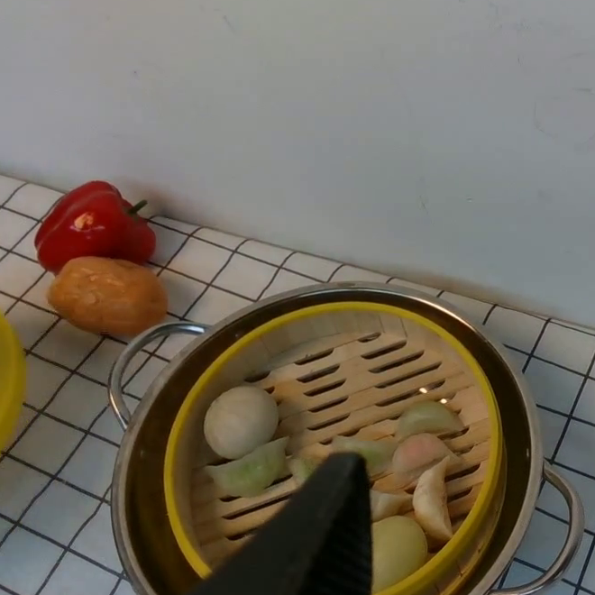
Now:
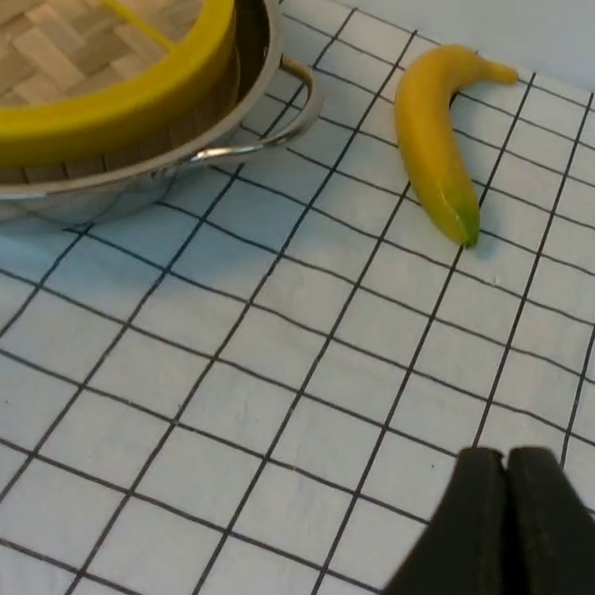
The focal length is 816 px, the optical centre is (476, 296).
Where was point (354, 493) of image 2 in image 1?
out of view
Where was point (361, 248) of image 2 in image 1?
out of view
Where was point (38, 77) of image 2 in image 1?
hidden
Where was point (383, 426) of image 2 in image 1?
out of view
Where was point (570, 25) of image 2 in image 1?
out of view
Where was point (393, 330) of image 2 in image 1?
out of view
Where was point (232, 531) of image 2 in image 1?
out of view
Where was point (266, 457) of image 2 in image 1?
out of view
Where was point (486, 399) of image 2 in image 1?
out of view
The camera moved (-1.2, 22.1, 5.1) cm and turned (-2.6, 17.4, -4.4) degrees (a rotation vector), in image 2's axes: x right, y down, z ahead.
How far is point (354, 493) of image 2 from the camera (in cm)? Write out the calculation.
In image 1: out of view, so can't triangulate
Depth ≈ 40.3 cm
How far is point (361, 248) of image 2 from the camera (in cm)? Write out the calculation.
In image 1: out of view, so can't triangulate
Depth ≈ 49.1 cm
